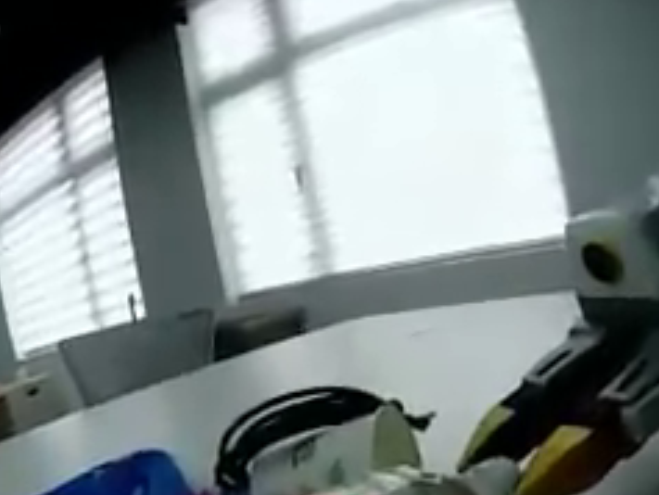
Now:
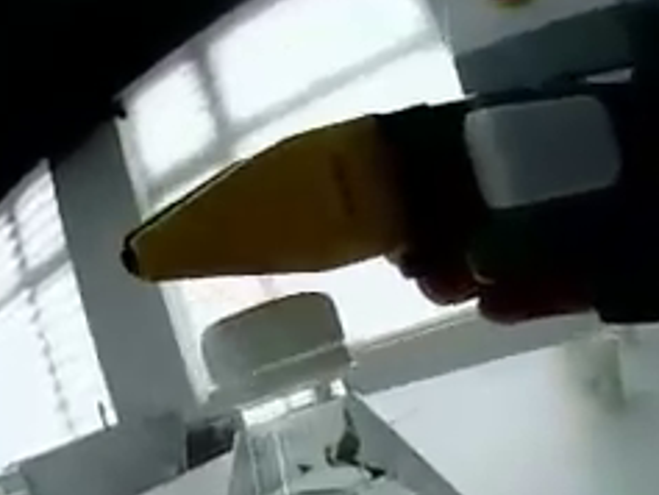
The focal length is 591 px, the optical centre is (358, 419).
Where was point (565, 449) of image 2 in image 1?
hidden
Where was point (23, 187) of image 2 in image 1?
[75, 82]
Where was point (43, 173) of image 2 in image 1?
[96, 70]
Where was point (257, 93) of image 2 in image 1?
[320, 14]
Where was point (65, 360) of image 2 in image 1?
[99, 252]
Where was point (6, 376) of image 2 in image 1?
[39, 264]
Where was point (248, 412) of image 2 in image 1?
moved
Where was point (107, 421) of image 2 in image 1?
[135, 314]
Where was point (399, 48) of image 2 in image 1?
out of view
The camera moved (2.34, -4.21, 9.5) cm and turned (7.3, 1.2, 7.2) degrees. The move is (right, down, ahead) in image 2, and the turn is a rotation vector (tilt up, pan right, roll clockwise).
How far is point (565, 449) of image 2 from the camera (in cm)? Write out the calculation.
Match in image 1: hidden, so can't triangulate
Depth by eye ~ 58.0 cm
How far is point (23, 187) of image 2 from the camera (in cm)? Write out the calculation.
Match in image 1: (75, 82)
Lens distortion: too large to triangulate
Depth by eye ~ 331.2 cm
